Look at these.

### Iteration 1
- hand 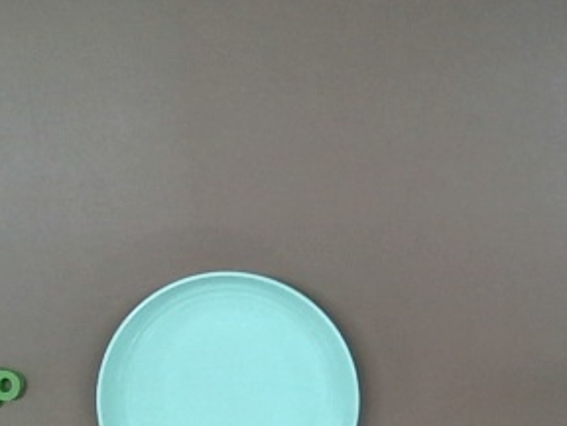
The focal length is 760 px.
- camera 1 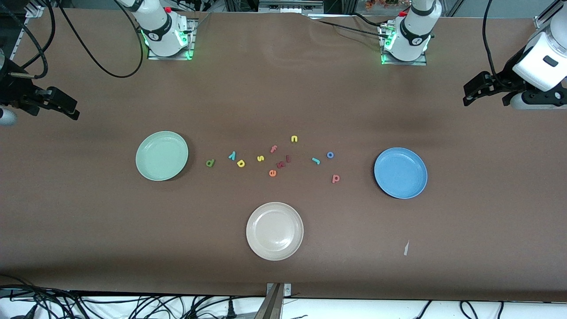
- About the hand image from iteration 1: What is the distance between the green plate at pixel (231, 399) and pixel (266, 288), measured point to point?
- I'd say 9.4 centimeters.

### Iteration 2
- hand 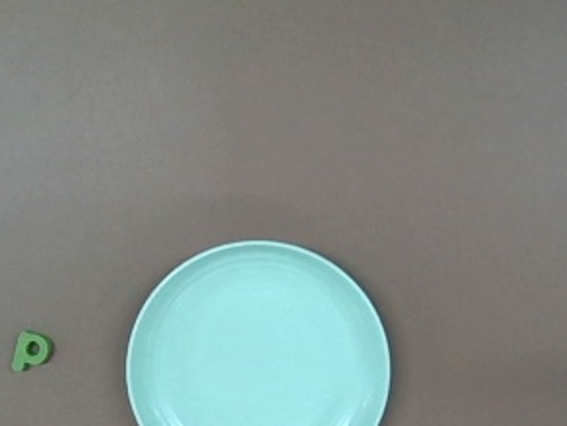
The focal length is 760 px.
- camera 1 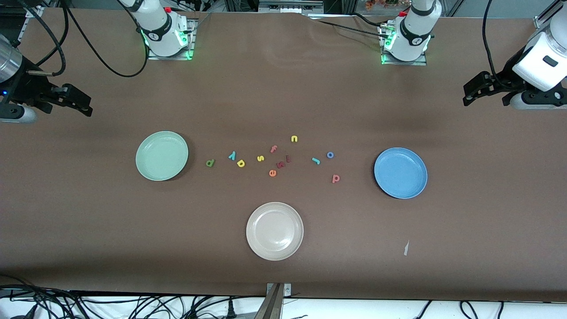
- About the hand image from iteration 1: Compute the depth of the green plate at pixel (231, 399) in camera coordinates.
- I'd say 58.8 centimeters.
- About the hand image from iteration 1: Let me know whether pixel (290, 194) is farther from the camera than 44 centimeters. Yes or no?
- yes
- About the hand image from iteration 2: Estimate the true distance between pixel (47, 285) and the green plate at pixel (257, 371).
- Roughly 17.4 centimeters in a straight line.
